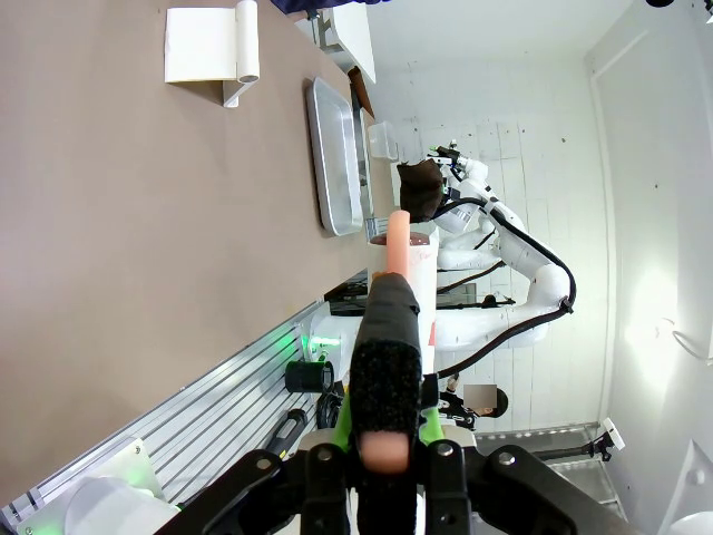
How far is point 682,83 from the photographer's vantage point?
1.79 meters

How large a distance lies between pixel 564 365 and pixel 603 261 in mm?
1205

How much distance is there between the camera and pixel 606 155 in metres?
3.31

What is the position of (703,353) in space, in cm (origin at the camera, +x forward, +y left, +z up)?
(194.0, -230.4, -53.5)

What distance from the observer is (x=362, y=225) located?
117.7 centimetres

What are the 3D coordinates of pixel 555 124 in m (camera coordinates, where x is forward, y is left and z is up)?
(3.479, -1.955, 1.467)

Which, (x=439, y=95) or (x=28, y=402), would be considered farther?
(x=439, y=95)

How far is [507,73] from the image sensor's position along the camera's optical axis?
11.513ft

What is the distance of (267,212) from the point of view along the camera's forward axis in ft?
2.05

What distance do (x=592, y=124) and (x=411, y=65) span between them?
193.3cm

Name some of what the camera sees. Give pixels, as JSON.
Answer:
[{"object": "pink-tipped rod", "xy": [398, 249]}]

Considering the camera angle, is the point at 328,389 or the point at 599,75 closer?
the point at 328,389

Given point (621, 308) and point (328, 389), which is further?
point (621, 308)

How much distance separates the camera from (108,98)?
0.31 meters

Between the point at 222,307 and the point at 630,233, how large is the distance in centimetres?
369.3

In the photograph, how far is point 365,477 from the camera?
99mm

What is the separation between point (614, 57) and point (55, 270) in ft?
12.63

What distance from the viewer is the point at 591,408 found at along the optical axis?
3.96m
